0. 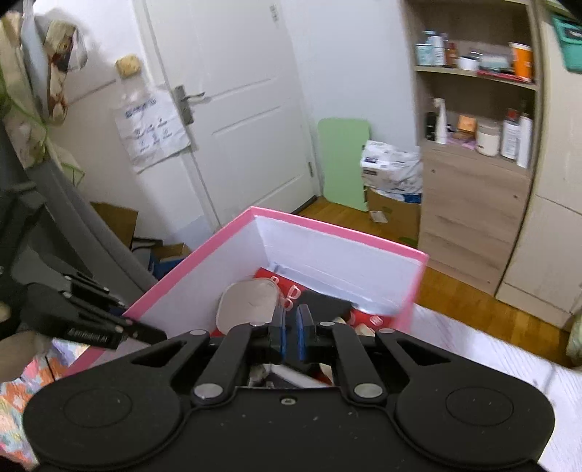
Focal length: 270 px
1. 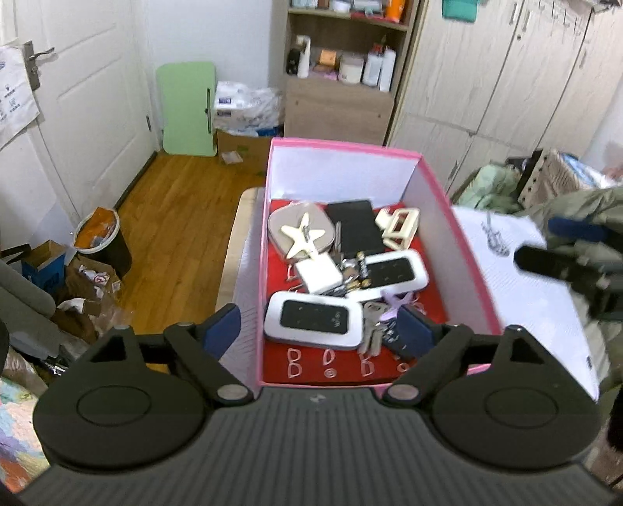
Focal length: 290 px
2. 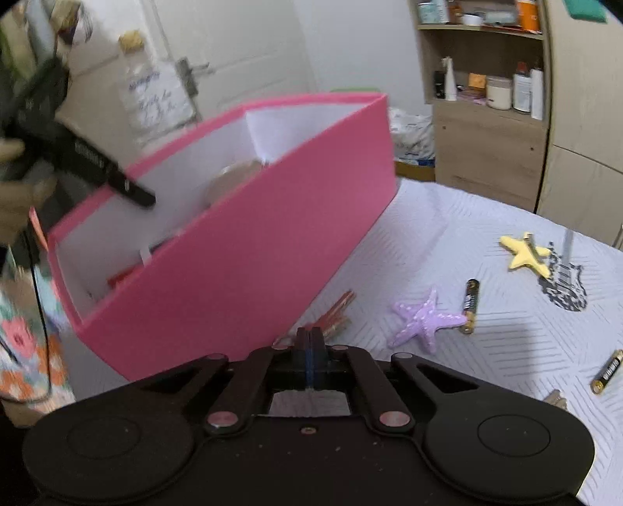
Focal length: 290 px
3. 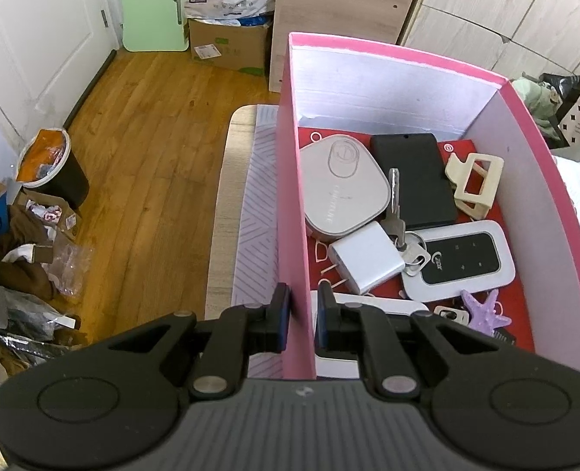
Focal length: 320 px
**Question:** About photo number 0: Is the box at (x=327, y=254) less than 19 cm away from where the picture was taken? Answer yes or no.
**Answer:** No

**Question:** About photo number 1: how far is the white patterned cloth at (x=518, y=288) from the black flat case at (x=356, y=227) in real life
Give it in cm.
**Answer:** Estimated: 29 cm.

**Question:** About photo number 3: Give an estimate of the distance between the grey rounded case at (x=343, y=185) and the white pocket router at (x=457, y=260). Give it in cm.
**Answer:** The distance is about 11 cm.

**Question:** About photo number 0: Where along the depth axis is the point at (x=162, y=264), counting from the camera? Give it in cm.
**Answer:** Looks like 108 cm.

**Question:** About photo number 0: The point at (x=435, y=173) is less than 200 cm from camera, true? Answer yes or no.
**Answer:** Yes

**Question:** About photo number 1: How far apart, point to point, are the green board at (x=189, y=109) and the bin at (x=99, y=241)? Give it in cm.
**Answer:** Straight line: 94 cm.

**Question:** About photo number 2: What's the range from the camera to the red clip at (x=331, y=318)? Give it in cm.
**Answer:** That's 20 cm.

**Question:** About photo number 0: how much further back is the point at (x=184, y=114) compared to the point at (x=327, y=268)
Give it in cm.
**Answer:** Roughly 77 cm.

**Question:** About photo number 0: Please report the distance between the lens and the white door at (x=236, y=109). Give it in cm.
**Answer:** Roughly 125 cm from the viewpoint.

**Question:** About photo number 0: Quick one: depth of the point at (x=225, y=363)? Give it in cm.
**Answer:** It's about 7 cm away.

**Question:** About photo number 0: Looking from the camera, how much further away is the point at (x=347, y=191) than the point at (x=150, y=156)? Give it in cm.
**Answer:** Depth difference is 67 cm.

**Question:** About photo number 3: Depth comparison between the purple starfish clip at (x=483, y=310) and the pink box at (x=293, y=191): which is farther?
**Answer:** The farther one is the purple starfish clip.

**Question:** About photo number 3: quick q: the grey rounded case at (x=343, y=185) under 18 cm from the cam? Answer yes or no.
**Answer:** No

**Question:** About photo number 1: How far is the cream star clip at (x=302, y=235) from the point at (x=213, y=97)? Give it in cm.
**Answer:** approx 141 cm

